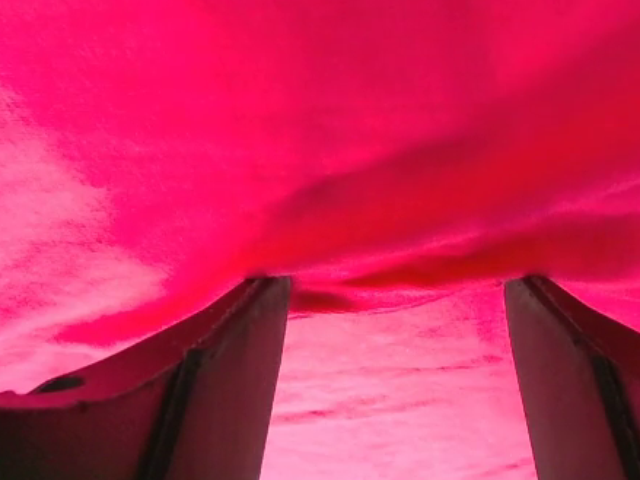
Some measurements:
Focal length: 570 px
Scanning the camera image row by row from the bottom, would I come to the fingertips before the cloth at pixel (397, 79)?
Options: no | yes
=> yes
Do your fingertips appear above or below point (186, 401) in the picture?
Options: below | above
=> above
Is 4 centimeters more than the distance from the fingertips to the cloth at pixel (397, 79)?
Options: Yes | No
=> No
